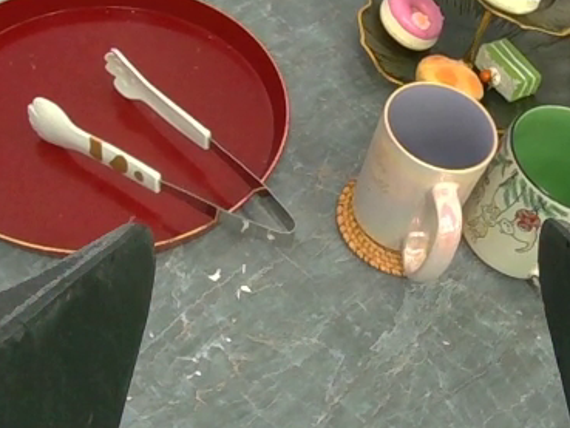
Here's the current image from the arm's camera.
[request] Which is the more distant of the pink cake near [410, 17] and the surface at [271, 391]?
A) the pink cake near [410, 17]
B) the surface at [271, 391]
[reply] A
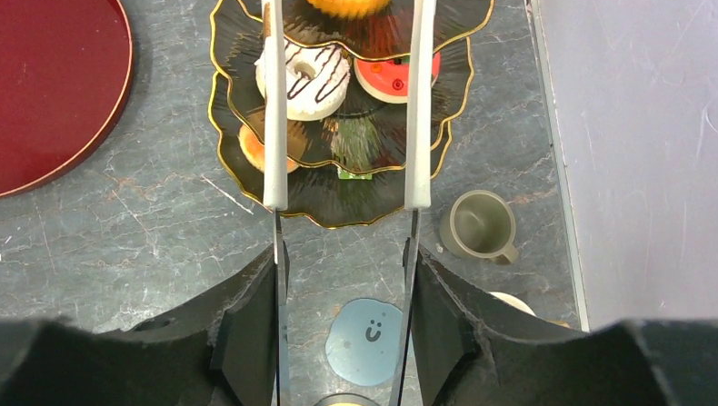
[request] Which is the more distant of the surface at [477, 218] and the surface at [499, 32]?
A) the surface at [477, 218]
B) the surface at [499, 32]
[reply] B
